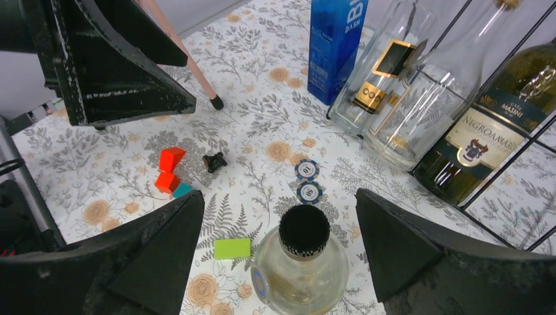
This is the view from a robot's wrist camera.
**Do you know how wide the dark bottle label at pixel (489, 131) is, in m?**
about 0.070 metres

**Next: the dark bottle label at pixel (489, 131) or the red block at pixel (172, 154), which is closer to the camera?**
the dark bottle label

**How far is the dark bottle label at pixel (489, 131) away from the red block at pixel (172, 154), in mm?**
about 446 millimetres

